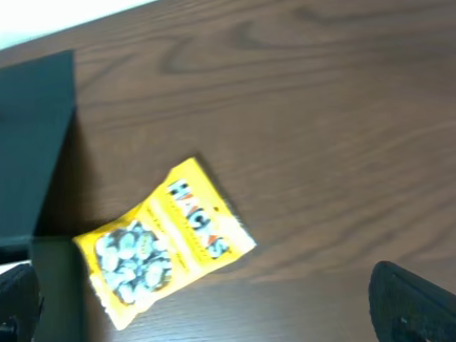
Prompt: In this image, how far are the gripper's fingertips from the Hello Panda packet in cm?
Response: 25.4 centimeters.

